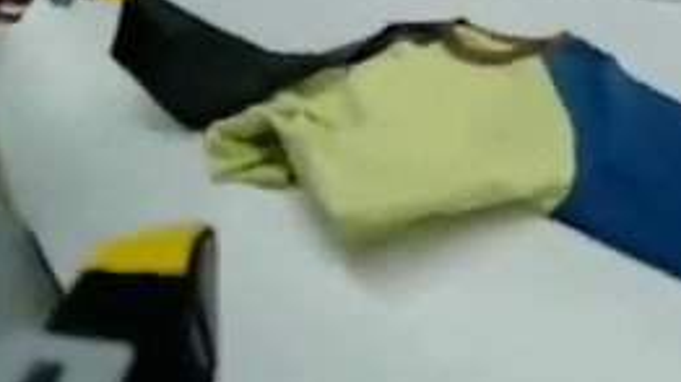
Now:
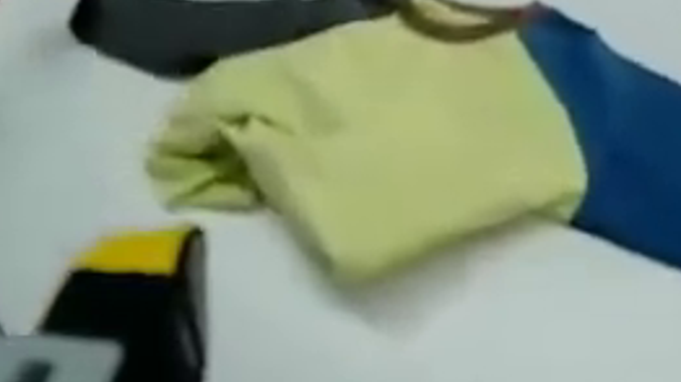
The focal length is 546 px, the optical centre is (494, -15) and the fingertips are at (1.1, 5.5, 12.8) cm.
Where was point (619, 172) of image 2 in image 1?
[614, 180]
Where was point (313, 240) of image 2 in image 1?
[326, 211]
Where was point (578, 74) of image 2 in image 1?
[589, 93]
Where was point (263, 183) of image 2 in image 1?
[296, 164]
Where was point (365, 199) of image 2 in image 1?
[372, 180]
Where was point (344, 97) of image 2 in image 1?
[376, 102]
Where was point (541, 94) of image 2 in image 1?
[552, 109]
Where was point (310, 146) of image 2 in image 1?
[337, 137]
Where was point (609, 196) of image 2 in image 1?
[599, 198]
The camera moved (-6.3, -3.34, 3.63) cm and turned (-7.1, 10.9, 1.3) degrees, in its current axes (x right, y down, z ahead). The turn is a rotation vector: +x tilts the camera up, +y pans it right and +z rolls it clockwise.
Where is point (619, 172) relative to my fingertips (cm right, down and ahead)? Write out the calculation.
Match in image 1: (614, 180)
Lens distortion: large, but it mostly cancels out here
Without the rotation = (614, 180) rotated by (7.1, -10.9, -1.3) degrees = (509, 101)
Disparity in x = 509 - 619 = -110 px
Pixels from centre = 509 - 494 = 15 px
Depth = (focal length × move right - pixels from centre × move ahead) / disparity = (546 × (-6.3) - 15 × 3.63) / (-110) = (-3439.8 - 54.45) / (-110) = -3494.25 / (-110) = 31.8 cm
Right of the camera ≈ 7.8 cm
Down from the camera ≈ 11.6 cm
From the fingertips = (right, down, depth) - fingertips = (7.8, 11.6, 31.8) - (1.1, 5.5, 12.8) = (6.7, 6.1, 19.0) cm
Between the fingers? no
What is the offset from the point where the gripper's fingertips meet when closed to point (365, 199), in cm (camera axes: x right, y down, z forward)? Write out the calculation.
Match in image 1: (372, 180)
Lens distortion: large, but it mostly cancels out here
Without the rotation = (372, 180) rotated by (7.1, -10.9, -1.3) degrees = (267, 120)
Disparity in x = 267 - 365 = -98 px
Pixels from centre = 267 - 494 = -227 px
Depth = (focal length × move right - pixels from centre × move ahead) / disparity = (546 × (-6.3) - (-227) × 3.63) / (-98) = (-3439.8 - (-824.01)) / (-98) = -2615.79 / (-98) = 26.7 cm
Right of the camera ≈ -6.8 cm
Down from the camera ≈ 11.3 cm
From the fingertips = (right, down, depth) - fingertips = (-6.8, 11.3, 26.7) - (1.1, 5.5, 12.8) = (-7.9, 5.8, 13.9) cm
Between the fingers? no
